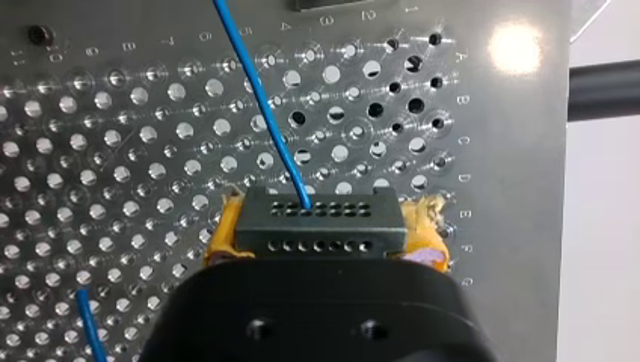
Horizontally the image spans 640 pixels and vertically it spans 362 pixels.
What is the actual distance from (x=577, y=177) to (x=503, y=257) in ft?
0.229

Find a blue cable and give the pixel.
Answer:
[260, 101]

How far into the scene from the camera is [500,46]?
0.215 meters

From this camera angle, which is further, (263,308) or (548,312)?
(548,312)

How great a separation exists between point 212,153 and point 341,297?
180mm

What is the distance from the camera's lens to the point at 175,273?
26.8cm

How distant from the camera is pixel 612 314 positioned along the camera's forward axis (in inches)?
11.18

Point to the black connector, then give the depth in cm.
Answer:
(313, 222), 11.7 cm

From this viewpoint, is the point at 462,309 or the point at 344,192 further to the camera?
the point at 344,192

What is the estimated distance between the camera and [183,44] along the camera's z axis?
0.743 ft

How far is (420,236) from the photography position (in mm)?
119

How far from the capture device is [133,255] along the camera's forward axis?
0.871 ft

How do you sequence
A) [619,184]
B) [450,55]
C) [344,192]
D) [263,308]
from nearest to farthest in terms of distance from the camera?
[263,308]
[450,55]
[344,192]
[619,184]

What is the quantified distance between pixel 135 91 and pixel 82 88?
29 millimetres

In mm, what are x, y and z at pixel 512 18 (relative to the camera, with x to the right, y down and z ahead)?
(90, -78, 211)

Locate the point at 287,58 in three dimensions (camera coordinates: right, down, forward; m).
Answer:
(-0.015, -0.064, 0.225)

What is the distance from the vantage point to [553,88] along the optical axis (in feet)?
0.719

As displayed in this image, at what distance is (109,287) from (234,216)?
0.610 feet

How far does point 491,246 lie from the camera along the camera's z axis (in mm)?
246
